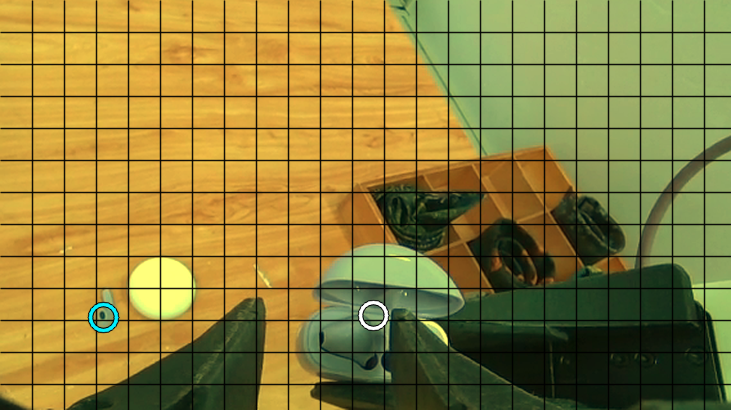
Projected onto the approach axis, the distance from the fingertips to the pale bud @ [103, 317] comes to 11.1 centimeters.
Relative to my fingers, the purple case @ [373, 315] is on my right.
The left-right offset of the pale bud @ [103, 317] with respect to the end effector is 16.2 centimeters left.
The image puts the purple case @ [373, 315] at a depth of 15.3 centimeters.
